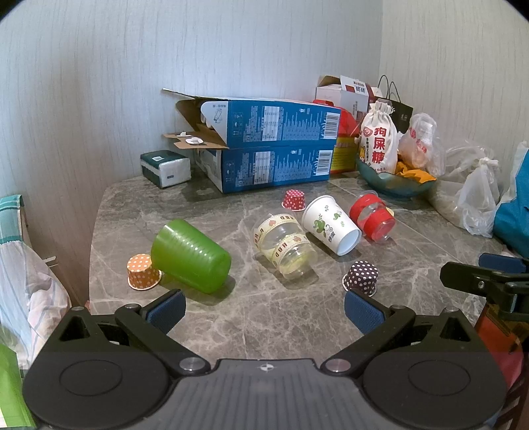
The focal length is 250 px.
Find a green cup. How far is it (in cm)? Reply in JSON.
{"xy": [190, 256], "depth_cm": 26.6}
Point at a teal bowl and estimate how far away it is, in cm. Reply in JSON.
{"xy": [393, 182], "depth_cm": 53.6}
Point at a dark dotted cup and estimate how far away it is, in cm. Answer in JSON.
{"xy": [361, 277], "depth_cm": 29.0}
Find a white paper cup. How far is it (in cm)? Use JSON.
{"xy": [331, 225], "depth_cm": 35.5}
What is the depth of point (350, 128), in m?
0.65
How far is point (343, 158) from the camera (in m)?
0.68
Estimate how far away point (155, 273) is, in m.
0.30
